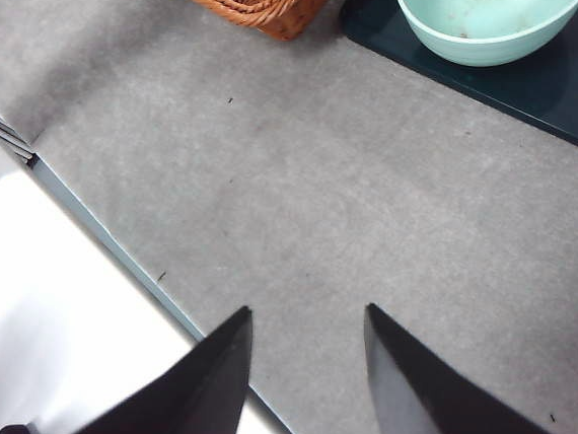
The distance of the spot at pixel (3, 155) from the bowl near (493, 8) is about 46.9 cm.
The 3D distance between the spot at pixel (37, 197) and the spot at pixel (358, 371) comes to 33.6 cm.
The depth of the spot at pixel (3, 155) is 47.3 cm.
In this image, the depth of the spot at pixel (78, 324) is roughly 36.9 cm.
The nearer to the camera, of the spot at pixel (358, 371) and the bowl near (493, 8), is the spot at pixel (358, 371).
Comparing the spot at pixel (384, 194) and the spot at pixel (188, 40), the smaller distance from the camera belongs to the spot at pixel (384, 194).
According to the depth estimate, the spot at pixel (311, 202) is 33.6 cm from the camera.
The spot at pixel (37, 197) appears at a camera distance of 43.6 cm.
